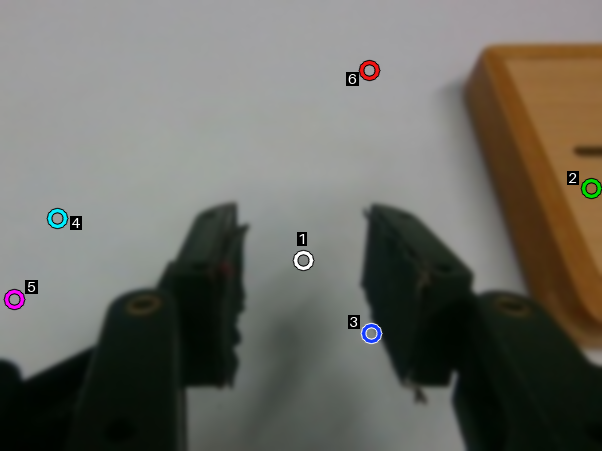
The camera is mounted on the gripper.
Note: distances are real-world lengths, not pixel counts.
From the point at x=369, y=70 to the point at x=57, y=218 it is 15.2 centimeters.
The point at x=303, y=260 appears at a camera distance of 14.2 centimeters.
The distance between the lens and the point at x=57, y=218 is 14.6 centimeters.
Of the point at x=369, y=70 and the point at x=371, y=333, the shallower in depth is the point at x=371, y=333.
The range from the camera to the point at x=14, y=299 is 12.8 centimeters.
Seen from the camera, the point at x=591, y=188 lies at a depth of 13.7 centimeters.
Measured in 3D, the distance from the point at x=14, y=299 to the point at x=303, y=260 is 9.9 centimeters.
